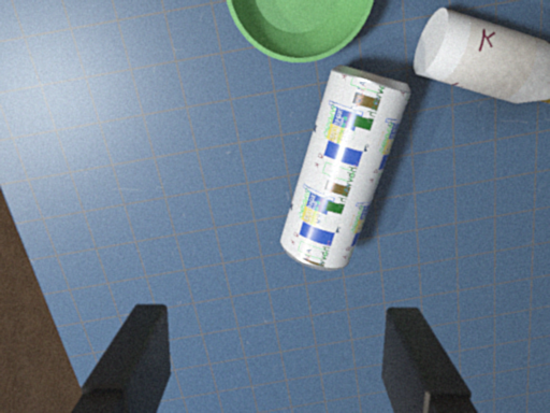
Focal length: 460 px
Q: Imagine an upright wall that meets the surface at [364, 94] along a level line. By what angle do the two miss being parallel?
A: 73 deg
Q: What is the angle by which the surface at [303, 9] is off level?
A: 0 deg
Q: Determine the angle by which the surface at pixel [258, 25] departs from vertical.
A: 42 deg
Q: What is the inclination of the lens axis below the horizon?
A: 69 deg
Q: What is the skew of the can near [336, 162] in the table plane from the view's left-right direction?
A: 75 deg
